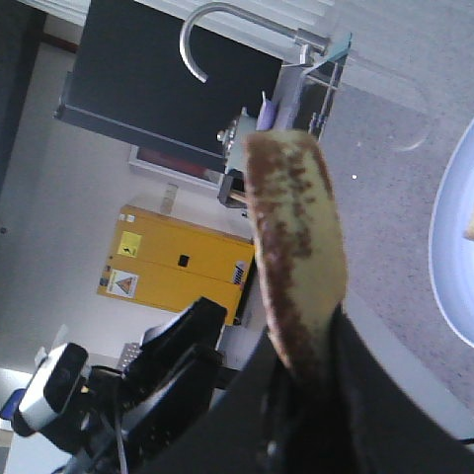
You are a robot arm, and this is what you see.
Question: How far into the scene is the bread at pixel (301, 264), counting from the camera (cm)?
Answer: Approx. 9.6cm.

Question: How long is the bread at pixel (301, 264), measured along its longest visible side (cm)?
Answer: Approx. 5.5cm.

